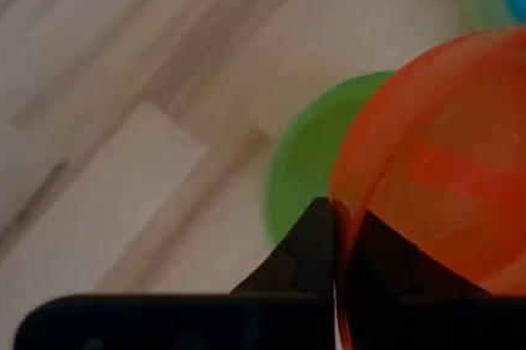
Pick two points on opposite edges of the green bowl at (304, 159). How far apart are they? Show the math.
True size ≈ 9.9 cm
Opposite edges: (268, 233), (352, 79)
Size in the image = sqrt((352 - 268)^2 + (233 - 79)^2) = 175 px
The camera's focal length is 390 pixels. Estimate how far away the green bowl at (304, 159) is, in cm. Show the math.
Distance from the camera = focal length * true size / size in the image = 390 * 9.9 / 175 = 22.1 cm
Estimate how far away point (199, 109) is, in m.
0.206
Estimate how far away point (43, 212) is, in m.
0.201
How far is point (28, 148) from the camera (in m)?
0.194
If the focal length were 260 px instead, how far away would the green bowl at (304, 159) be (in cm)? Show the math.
Distance from the camera = focal length * true size / size in the image = 260 * 9.9 / 175 = 14.7 cm
